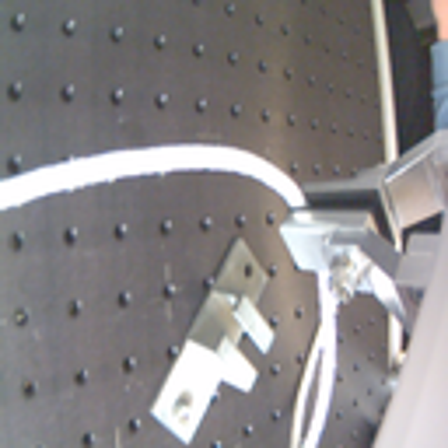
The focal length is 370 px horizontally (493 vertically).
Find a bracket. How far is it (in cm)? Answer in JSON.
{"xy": [218, 341], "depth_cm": 18.5}
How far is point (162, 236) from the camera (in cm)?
19.5
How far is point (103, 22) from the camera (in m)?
0.175
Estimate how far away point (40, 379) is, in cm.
15.3
